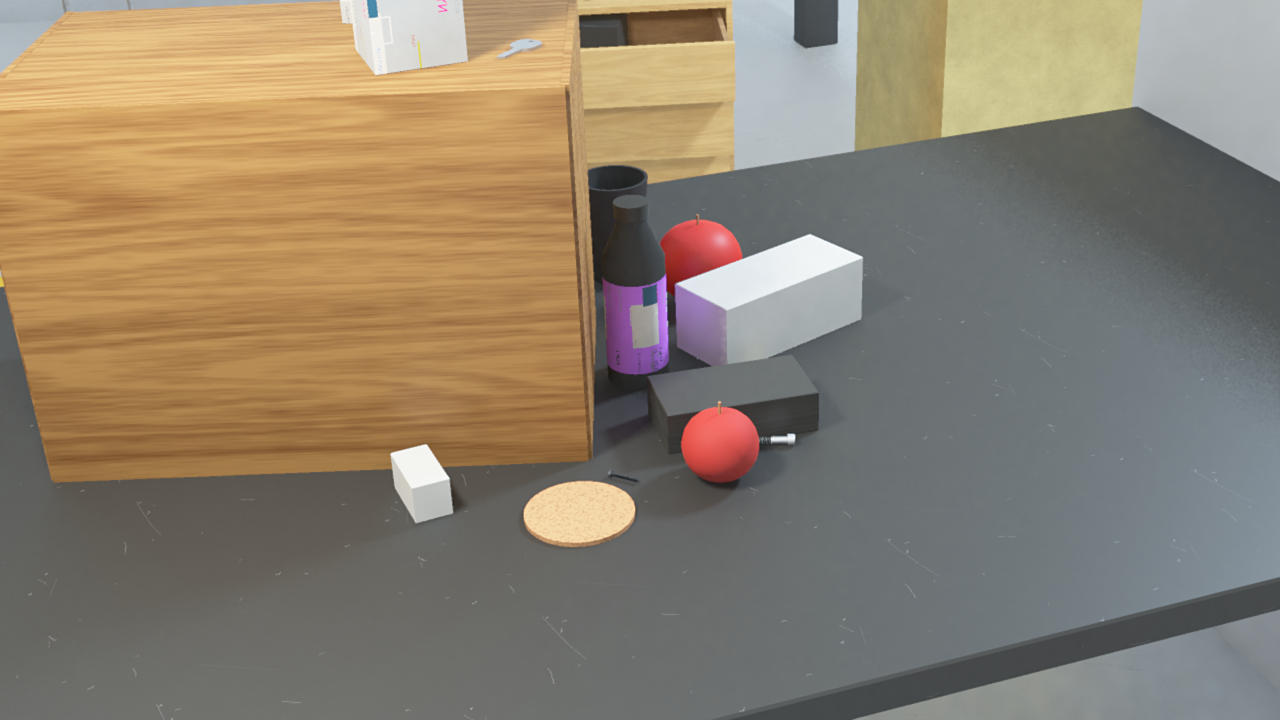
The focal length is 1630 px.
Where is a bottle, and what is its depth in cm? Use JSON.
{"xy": [634, 297], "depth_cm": 139.1}
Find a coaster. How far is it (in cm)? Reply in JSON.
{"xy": [579, 514], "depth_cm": 125.3}
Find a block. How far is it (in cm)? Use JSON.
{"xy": [421, 483], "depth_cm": 124.6}
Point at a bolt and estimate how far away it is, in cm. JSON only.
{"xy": [779, 440], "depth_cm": 133.5}
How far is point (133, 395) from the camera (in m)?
1.296
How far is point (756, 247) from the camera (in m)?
1.693
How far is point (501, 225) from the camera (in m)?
1.232
